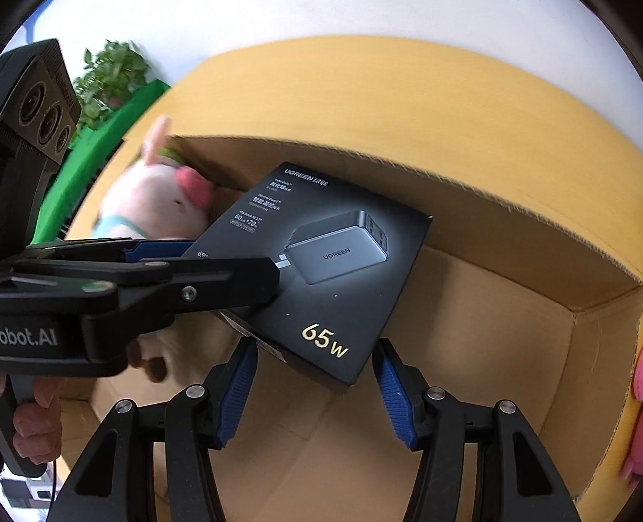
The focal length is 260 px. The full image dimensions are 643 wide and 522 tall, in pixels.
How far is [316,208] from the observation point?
12.0cm

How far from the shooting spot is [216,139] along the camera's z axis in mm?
162

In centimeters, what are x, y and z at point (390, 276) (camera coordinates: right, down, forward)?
(2.7, 0.6, 9.8)

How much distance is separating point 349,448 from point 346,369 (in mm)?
104

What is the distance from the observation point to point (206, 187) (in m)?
0.200

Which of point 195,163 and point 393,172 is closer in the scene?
point 393,172

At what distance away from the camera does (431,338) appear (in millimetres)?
151

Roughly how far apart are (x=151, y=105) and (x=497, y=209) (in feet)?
3.893

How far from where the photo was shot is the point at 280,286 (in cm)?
9.6

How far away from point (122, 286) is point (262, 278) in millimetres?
50

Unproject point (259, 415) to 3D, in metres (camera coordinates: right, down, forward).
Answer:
(-0.043, 0.110, 0.155)

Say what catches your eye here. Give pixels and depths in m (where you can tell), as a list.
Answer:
- teal shirt (118, 226): 0.139 m
- open cardboard box (504, 321): 0.141 m
- green plant (109, 79)
- yellow table (400, 92): 0.269 m
- black charger box (329, 275): 0.098 m

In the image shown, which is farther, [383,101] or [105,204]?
[383,101]

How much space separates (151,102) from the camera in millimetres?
727

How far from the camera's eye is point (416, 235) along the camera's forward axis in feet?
0.375

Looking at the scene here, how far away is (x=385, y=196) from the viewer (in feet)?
0.459

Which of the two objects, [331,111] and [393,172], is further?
[331,111]

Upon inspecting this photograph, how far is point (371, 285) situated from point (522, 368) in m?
0.141
